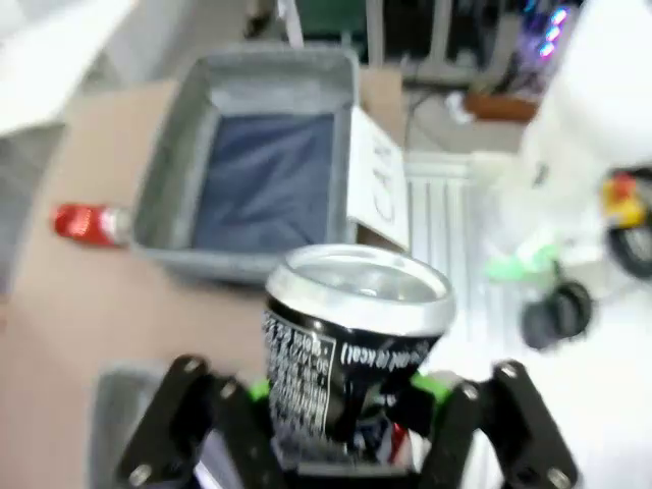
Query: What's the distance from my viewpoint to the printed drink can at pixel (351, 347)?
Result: 9.1cm.
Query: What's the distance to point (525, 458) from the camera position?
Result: 7.3cm.
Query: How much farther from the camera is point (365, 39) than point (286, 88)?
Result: 98.3cm.
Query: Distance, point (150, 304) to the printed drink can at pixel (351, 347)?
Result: 38.0cm.
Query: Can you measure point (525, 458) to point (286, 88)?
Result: 48.4cm.
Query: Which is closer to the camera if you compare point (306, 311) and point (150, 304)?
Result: Point (306, 311).
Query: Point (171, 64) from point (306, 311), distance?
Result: 223.9cm.
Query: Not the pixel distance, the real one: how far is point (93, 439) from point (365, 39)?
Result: 166.6cm.
